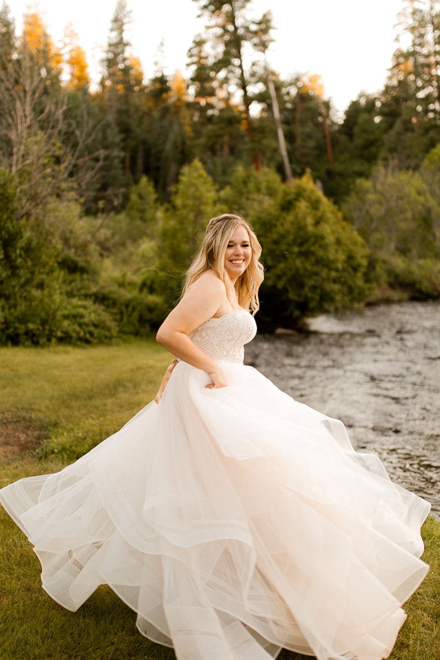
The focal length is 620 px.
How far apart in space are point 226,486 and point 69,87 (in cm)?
4616

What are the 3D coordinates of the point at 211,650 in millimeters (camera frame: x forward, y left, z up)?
(2889, 39, -1507)

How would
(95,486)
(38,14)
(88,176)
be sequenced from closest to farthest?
(95,486)
(88,176)
(38,14)

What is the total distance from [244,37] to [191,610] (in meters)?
37.4

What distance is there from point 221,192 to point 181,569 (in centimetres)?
2792

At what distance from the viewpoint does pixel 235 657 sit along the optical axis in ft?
9.55

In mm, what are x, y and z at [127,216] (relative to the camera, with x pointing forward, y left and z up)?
(34812, 5134, 6344)

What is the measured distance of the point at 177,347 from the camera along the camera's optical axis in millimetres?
3717

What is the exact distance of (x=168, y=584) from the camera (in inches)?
122

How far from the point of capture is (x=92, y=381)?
36.1 ft

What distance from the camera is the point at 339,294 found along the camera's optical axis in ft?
75.3

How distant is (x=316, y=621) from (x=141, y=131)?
54.2 m

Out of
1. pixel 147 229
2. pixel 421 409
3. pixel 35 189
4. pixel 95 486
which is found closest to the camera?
pixel 95 486

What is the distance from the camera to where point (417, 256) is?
33.5 meters

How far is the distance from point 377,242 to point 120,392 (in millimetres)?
24959

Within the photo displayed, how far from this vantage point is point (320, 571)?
3144 millimetres

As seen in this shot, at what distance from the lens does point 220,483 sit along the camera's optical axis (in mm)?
3377

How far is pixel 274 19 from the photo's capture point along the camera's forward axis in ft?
117

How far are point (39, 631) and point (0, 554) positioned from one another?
107 cm

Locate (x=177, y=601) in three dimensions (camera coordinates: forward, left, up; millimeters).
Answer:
(3041, 210, -1345)

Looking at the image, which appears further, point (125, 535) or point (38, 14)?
point (38, 14)

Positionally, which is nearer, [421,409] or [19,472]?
[19,472]

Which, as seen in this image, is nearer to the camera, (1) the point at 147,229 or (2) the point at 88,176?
(2) the point at 88,176
